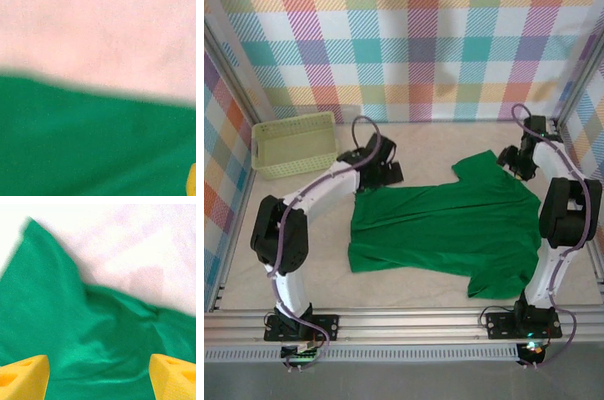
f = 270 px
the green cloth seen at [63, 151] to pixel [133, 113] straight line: 6.6 centimetres.
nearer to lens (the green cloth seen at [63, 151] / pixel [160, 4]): The green cloth seen at [63, 151].
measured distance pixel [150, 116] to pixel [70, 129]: 7.0 centimetres.
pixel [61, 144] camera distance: 19.5 centimetres.
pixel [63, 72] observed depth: 20.8 centimetres.
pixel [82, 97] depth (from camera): 20.8 centimetres.
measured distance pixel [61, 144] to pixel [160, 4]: 14.6 centimetres.
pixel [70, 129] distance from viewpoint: 20.0 centimetres.
